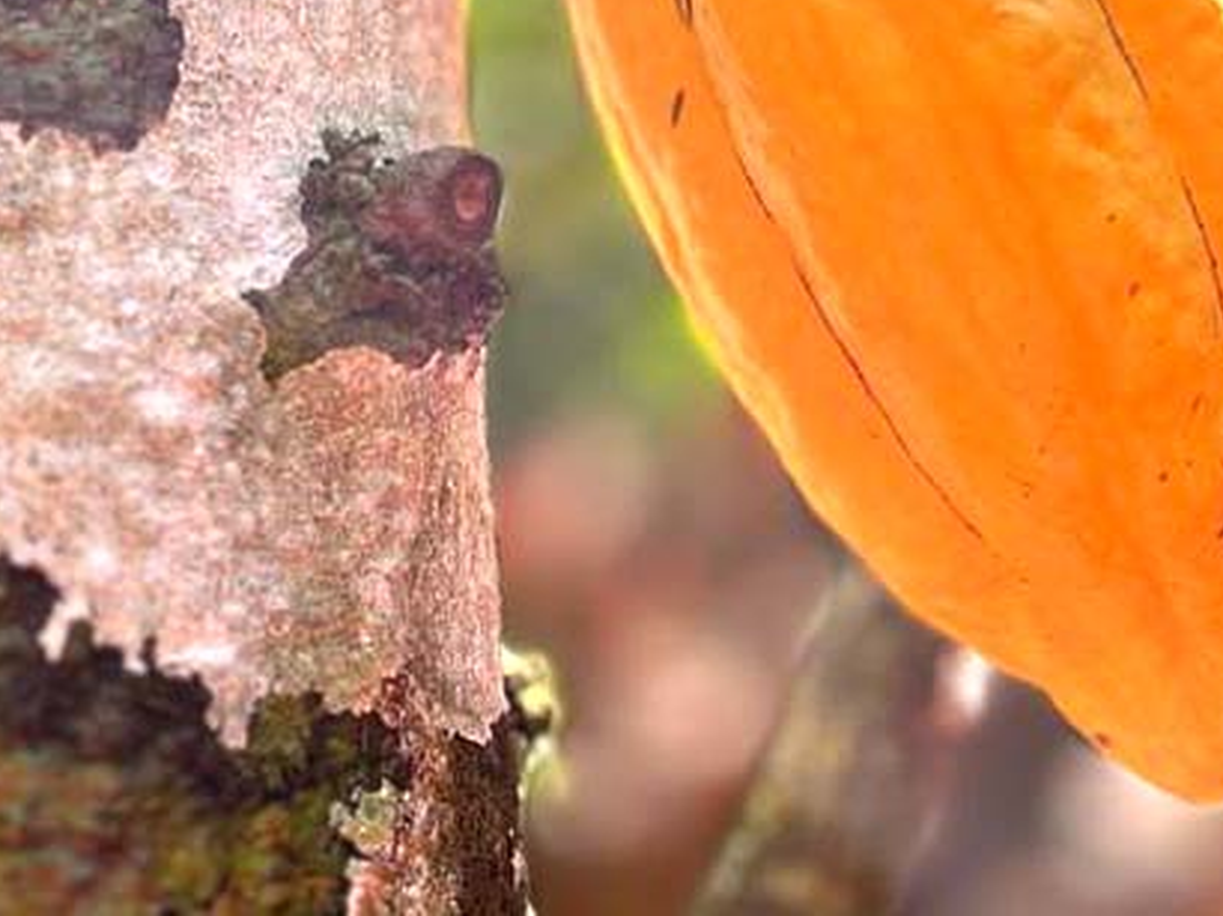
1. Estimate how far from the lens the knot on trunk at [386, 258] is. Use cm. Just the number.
44
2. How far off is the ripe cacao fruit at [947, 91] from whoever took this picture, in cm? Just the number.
50
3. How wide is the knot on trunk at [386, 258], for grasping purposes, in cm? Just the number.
3
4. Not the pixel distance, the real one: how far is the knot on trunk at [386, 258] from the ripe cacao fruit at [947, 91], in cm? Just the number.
9
